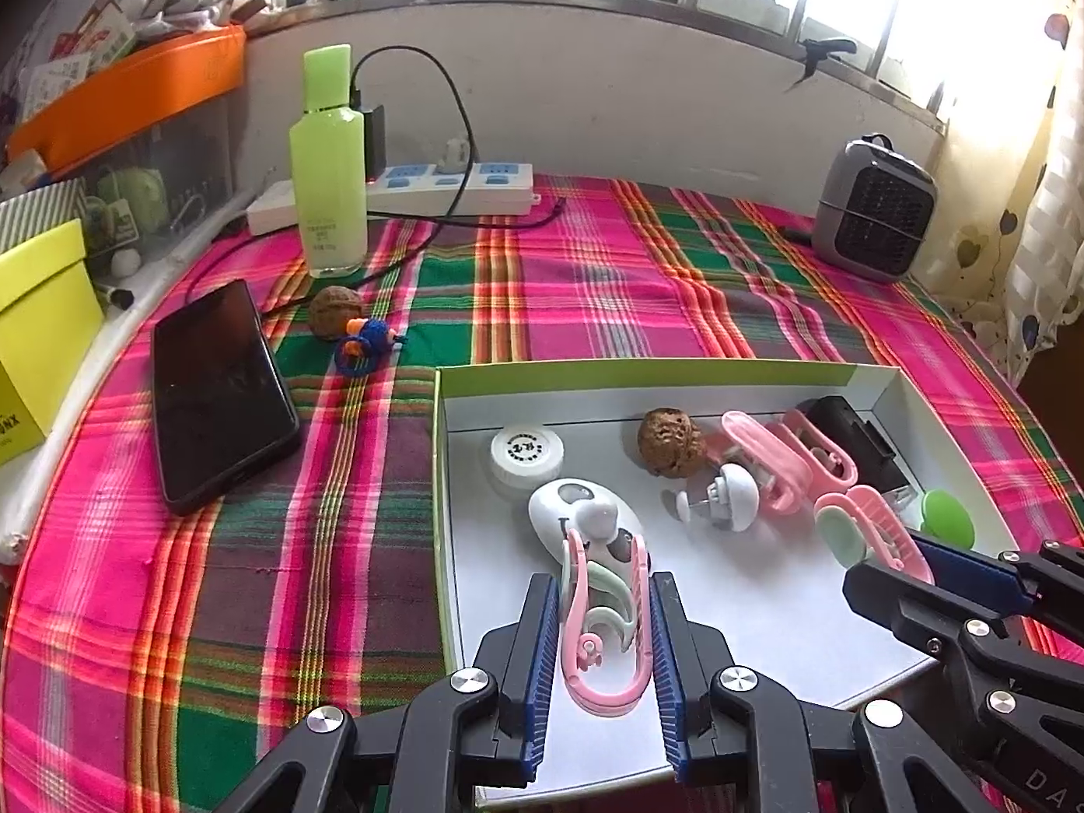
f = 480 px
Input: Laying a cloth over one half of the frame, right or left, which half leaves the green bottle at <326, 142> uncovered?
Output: right
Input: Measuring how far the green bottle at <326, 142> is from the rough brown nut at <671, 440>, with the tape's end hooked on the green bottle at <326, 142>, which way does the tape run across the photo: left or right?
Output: right
